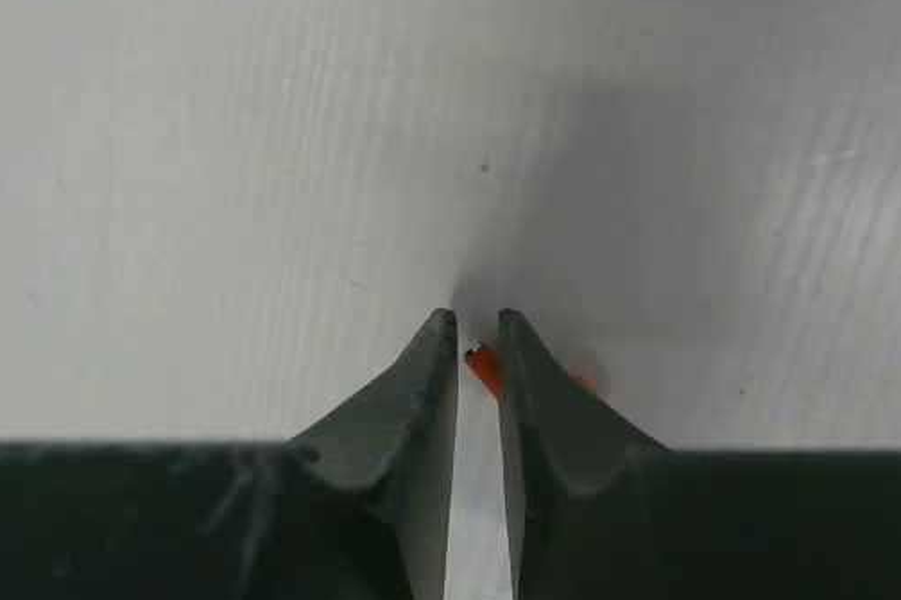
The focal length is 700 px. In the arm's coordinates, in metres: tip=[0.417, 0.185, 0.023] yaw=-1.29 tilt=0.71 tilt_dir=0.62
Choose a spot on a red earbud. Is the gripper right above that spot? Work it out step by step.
Red earbud: at (482, 369)
Spot straight below the gripper: (483, 317)
Error right in the image ~ 0.001 m
Error up in the image ~ -0.012 m
Image right, in the arm's axes = (cos(yaw), sin(yaw)) = (cos(-1.29), sin(-1.29)) = (0.277, -0.961)
Image up, in the arm's axes = (-sin(yaw), cos(yaw)) = (0.961, 0.277)
Move = error right * image right + error up * image up = 0.001 * (0.277, -0.961) + (-0.012) * (0.961, 0.277) = (-0.011, -0.004) m
Goal = tip + move = (0.417, 0.185) + (-0.011, -0.004) = (0.406, 0.181) m
Length of the move = sqrt((-0.011)**2 + (-0.004)**2) = 0.012 m
Lined up (within 0.02 m)? 0.012 < 0.02, so yes
